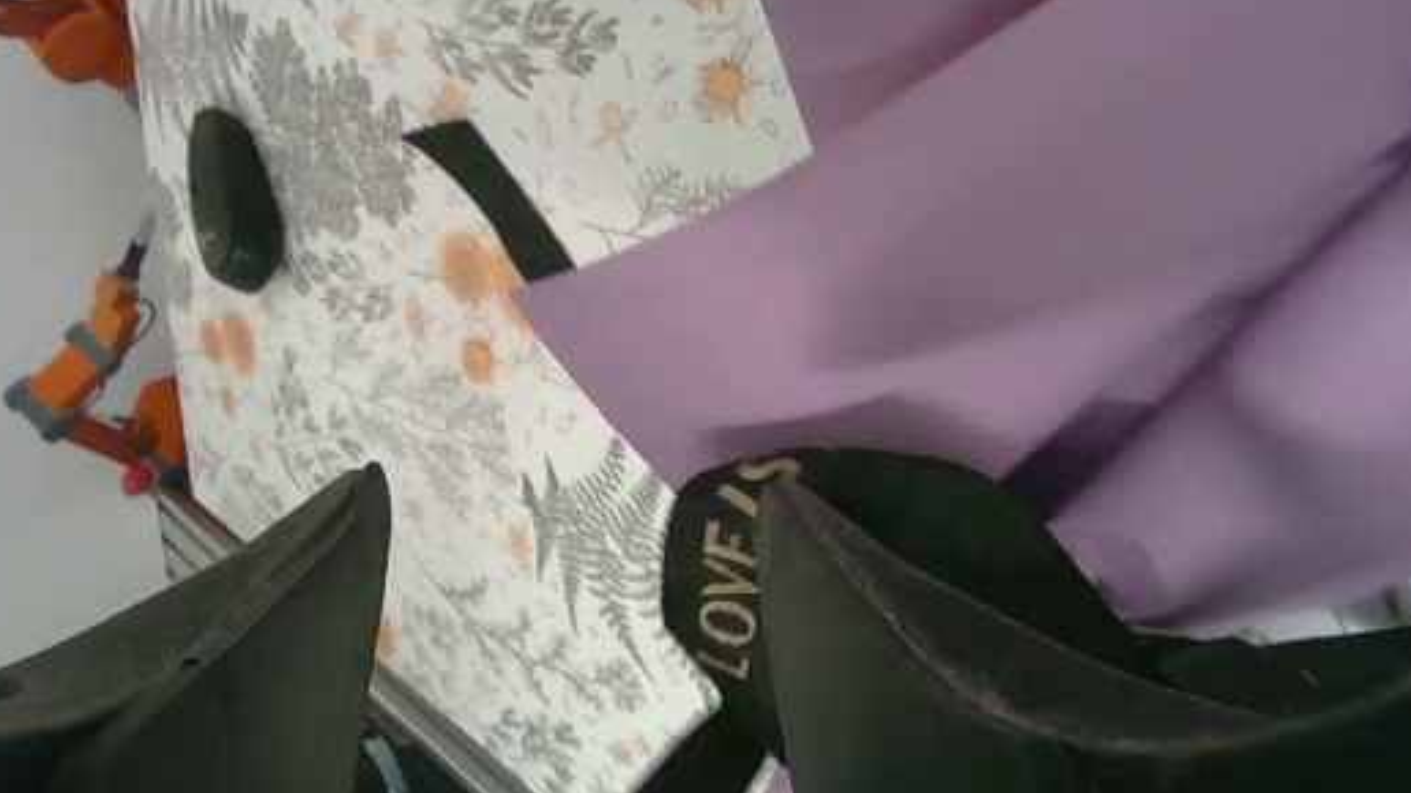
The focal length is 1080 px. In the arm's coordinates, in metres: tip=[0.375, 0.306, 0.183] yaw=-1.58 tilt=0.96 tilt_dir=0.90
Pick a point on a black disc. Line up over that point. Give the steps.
Black disc: pixel (236, 200)
Going straight down, the gripper lands at: (737, 432)
Offset right in the picture ≈ -0.412 m
Offset up in the picture ≈ -0.037 m (measured parallel to the ground, though from here the point appears above the landing spot)
Picture right, in the arm's axes = (cos(yaw), sin(yaw)) = (cos(-1.58), sin(-1.58)) = (-0.009, -1.000)
Picture up, in the arm's axes = (-sin(yaw), cos(yaw)) = (1.000, -0.009)
Move = offset right · picture right + offset up · picture up = -0.412 · (-0.009, -1.000) + (-0.037) · (1.000, -0.009) = (-0.033, 0.412) m
Target = tip + move = (0.375, 0.306) + (-0.033, 0.412) = (0.342, 0.718) m
Length of the move = √((-0.033)² + 0.412²) = 0.413 m
Lined up already (within 0.02 m)? 0.413 ≥ 0.02, so no
